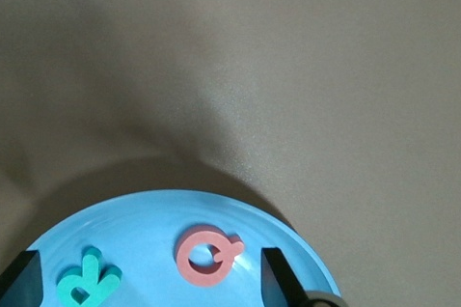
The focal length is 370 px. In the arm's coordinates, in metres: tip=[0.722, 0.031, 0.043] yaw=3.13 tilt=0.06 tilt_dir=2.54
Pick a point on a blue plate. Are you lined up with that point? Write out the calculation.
Blue plate: at (155, 223)
Spot straight below the gripper: (152, 219)
Gap right in the picture ≈ 0.002 m
Gap up in the picture ≈ -0.003 m
Picture right, in the arm's axes = (cos(yaw), sin(yaw)) = (cos(3.13), sin(3.13)) = (-1.000, 0.012)
Picture up, in the arm's axes = (-sin(yaw), cos(yaw)) = (-0.012, -1.000)
Move = gap right * picture right + gap up * picture up = 0.002 * (-1.000, 0.012) + (-0.003) * (-0.012, -1.000) = (-0.002, 0.003) m
New position = tip + move = (0.722, 0.031) + (-0.002, 0.003) = (0.720, 0.034) m
Distance to move = sqrt((-0.002)^2 + 0.003^2) = 0.004 m
Lined up (within 0.02 m)? 0.004 < 0.02, so yes
